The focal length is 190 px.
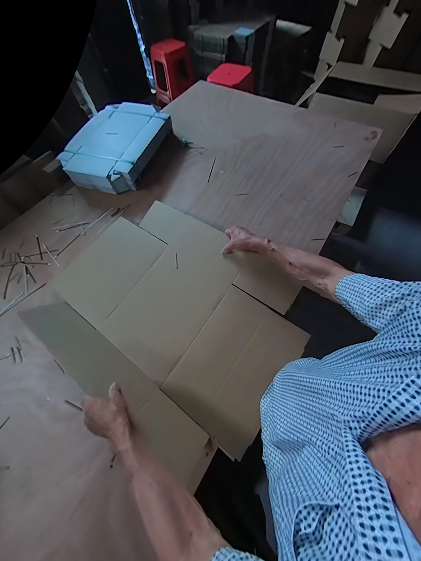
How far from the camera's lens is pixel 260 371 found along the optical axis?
0.555m

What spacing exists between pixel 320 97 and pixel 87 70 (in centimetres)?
198.8

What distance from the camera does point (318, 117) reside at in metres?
0.970

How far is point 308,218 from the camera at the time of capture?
0.766 metres

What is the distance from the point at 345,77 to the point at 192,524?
229.5 centimetres

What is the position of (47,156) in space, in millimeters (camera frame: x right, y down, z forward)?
(-756, -579, 862)

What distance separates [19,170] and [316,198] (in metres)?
1.303

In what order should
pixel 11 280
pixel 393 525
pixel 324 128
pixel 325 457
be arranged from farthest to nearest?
1. pixel 324 128
2. pixel 11 280
3. pixel 325 457
4. pixel 393 525

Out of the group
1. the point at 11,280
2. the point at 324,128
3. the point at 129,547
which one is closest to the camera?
the point at 129,547

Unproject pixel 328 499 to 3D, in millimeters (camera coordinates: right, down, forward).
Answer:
(127, 236, 200)

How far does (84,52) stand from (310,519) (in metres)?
2.821

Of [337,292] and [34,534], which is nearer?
[337,292]

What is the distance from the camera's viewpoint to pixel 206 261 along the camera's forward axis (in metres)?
0.640

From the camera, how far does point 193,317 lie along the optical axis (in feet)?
1.995

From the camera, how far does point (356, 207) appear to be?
1.495 metres

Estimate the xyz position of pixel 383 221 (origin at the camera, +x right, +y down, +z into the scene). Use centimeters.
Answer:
(138.6, -47.3, 148.0)

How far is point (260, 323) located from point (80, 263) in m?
0.721

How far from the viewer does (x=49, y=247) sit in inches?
29.93

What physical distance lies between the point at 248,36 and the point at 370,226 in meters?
1.847

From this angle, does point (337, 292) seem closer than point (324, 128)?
Yes

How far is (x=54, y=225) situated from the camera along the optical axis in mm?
799

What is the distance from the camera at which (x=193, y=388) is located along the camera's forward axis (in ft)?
1.728

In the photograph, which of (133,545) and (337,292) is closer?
(337,292)
